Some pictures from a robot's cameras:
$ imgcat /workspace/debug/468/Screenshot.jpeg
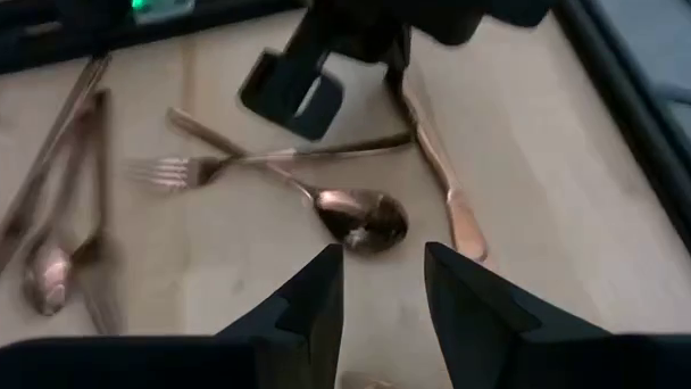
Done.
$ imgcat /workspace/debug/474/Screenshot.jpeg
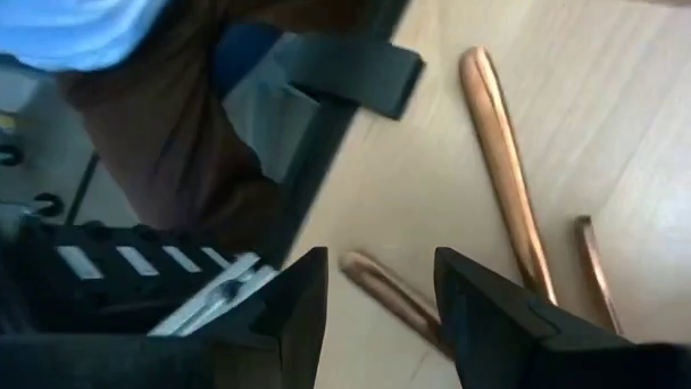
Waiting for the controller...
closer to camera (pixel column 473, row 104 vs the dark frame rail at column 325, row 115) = Pixel column 473, row 104.
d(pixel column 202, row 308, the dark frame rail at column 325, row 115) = 9.6 cm.
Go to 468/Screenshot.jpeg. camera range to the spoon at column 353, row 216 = 22.8 cm.
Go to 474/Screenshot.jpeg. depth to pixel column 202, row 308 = 15.2 cm.
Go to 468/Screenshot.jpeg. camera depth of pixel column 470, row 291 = 7.5 cm.
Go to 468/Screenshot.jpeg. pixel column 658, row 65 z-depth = 24.3 cm.
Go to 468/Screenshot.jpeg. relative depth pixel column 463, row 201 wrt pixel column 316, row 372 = 16.6 cm.
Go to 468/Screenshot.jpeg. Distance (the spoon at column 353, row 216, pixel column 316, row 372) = 16.4 cm.
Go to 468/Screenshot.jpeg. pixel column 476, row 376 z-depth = 7.0 cm.
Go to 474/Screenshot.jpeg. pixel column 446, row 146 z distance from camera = 13.4 cm.
